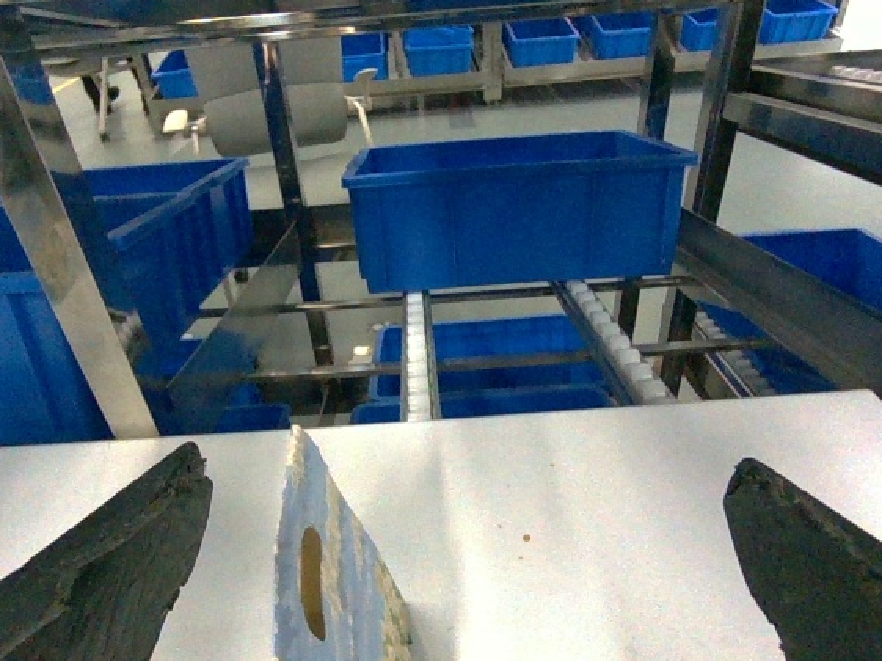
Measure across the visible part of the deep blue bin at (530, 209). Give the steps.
True size ≈ 44.1 cm
Opposite edges: (353, 221), (680, 199)
Apparent size = sqrt((680 - 353)^2 + (221 - 199)^2) = 328 px
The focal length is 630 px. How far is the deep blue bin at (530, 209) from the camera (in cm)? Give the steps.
Distance = focal length * true size / apparent size = 630 * 44.1 / 328 = 84.7 cm
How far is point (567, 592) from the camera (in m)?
0.360
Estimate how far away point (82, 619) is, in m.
0.068
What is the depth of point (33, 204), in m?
0.385
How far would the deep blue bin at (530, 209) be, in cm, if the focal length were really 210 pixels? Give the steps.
Distance = focal length * true size / apparent size = 210 * 44.1 / 328 = 28.2 cm
